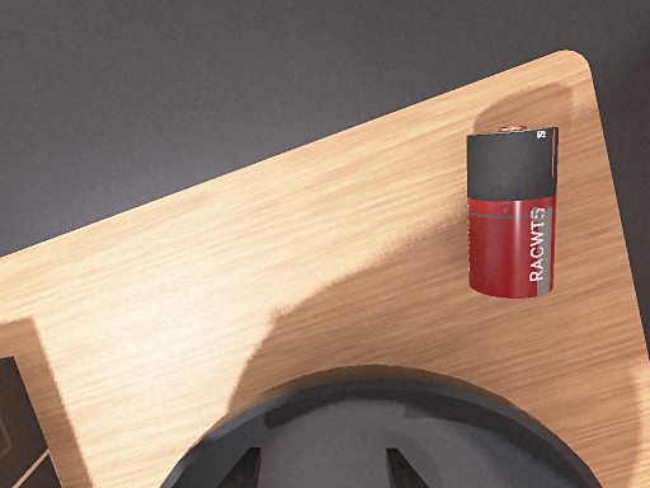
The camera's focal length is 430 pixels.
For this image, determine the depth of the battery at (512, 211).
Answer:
12.6 cm
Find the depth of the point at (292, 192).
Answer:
15.1 cm
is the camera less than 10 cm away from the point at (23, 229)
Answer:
no
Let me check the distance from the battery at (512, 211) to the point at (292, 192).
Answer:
7.1 cm
